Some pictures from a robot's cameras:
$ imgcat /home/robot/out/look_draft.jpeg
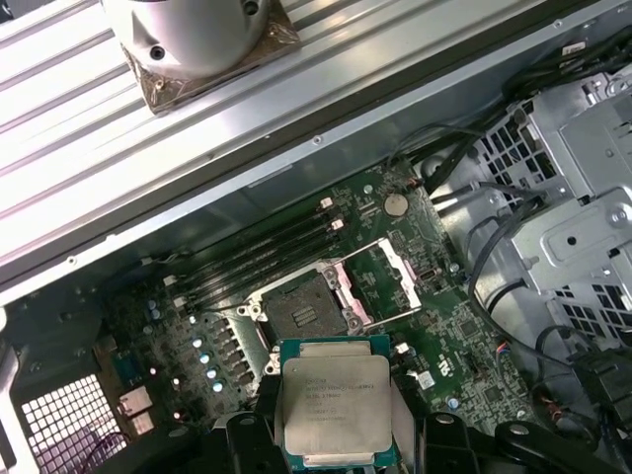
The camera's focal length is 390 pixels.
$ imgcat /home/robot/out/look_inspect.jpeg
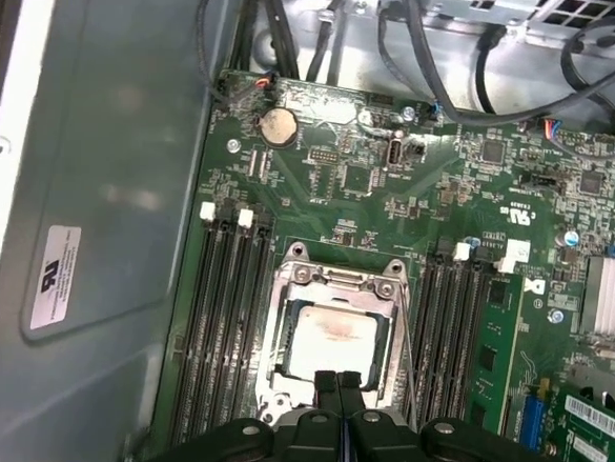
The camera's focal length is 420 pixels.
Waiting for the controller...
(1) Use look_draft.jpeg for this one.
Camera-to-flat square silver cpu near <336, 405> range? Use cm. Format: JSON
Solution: {"result_cm": 15.2}
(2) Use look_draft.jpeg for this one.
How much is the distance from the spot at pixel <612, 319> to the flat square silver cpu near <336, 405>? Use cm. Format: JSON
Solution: {"result_cm": 24.8}
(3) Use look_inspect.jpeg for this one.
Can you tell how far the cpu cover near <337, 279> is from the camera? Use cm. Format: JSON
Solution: {"result_cm": 22.6}
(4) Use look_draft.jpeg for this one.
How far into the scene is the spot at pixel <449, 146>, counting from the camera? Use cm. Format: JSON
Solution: {"result_cm": 36.1}
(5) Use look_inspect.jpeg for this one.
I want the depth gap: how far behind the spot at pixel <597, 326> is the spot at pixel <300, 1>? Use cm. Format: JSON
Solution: {"result_cm": 3.9}
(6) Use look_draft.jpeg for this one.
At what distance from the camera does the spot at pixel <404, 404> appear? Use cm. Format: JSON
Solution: {"result_cm": 13.3}
